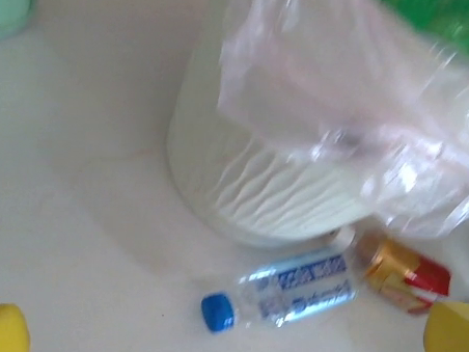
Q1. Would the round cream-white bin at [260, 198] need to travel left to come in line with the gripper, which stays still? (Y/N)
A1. Y

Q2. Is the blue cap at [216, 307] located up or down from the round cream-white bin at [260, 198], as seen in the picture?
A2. down

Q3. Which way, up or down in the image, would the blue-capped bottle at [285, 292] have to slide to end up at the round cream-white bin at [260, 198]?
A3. up

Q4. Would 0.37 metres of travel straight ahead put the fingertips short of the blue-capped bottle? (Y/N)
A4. N

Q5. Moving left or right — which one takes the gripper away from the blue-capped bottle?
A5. left

